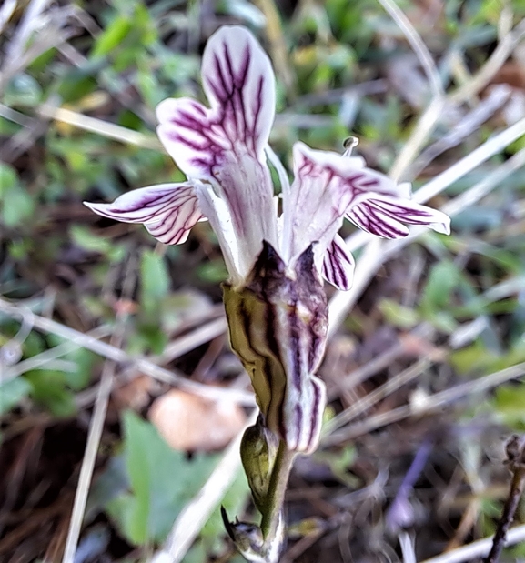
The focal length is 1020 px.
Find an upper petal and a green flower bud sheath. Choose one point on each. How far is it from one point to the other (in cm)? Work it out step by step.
Upper petal: pixel (229, 144), depth ~ 6.2 cm
Green flower bud sheath: pixel (282, 344), depth ~ 5.8 cm
Difference in the image plane ~ 1.2 cm
Depth difference = 6.2 - 5.8 = 0.4 cm
Distance = sqrt(difference in the image plane**2 + depth difference**2) = sqrt(1.2**2 + 0.4**2) = 1.3 cm
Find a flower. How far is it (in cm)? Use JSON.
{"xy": [264, 233], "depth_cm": 6.2}
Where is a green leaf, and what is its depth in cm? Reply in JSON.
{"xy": [154, 483], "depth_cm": 8.8}
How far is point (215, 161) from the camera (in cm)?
6.2
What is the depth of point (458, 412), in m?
0.114
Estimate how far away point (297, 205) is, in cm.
6.2
